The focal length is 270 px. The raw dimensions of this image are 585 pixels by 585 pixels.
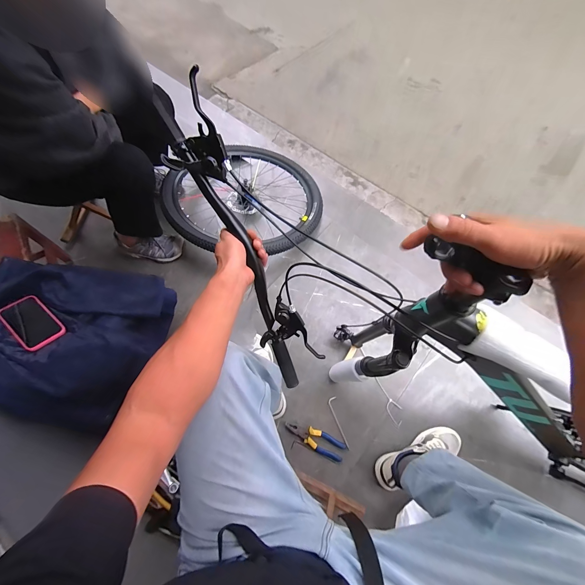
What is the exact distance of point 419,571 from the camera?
0.394 meters

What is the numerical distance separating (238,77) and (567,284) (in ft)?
7.282

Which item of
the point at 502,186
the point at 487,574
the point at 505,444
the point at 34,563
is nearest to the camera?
the point at 34,563

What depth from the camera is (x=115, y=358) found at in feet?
2.306

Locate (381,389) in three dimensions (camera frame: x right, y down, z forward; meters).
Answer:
(0.295, 0.320, 0.882)

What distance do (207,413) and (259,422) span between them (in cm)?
9.8

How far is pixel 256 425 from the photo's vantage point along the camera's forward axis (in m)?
0.446

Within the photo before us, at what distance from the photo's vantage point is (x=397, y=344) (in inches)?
18.94

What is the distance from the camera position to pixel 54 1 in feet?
1.630

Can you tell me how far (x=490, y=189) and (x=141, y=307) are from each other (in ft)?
6.162

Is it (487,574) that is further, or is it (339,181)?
(339,181)

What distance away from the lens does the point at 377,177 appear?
1595 mm

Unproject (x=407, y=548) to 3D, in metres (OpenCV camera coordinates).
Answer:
(0.179, 0.400, 0.416)

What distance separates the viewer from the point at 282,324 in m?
0.564

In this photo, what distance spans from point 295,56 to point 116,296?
2124mm

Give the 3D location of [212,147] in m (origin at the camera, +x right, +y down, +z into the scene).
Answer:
(-0.133, -0.241, 0.442)

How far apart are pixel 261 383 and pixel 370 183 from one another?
1.435 m

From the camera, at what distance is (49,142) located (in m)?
0.572

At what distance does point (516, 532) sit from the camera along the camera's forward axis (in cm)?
39.5

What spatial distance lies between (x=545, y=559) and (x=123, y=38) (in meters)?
1.272

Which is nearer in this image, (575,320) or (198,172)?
(575,320)

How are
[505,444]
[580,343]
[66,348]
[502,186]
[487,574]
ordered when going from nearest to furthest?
[580,343], [487,574], [66,348], [505,444], [502,186]
